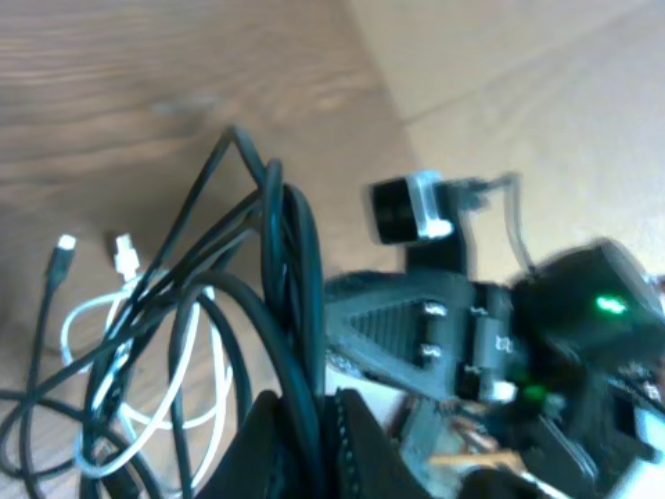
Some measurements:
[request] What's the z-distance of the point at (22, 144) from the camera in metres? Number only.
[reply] 0.293
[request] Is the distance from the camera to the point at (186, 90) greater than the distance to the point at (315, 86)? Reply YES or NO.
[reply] NO
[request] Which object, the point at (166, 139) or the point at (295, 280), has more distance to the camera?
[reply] point at (166, 139)
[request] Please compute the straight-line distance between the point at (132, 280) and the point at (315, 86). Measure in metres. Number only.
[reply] 0.419
